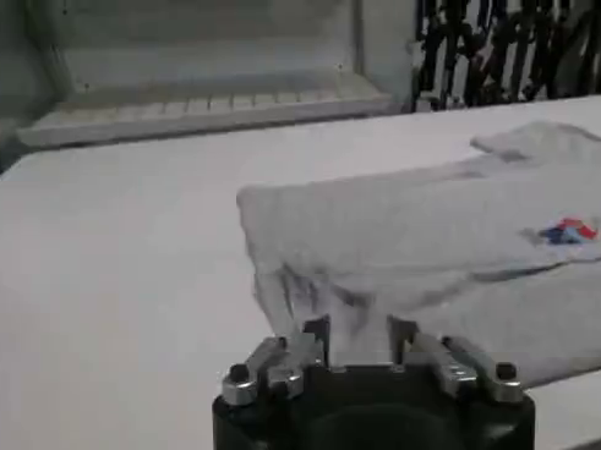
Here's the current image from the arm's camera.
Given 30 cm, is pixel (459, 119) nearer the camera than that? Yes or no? no
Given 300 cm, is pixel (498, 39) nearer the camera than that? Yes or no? yes
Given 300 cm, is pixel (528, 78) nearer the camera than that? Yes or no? yes
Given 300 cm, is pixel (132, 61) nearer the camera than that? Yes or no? yes
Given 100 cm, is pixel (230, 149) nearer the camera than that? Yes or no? yes
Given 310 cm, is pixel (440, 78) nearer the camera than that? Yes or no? yes
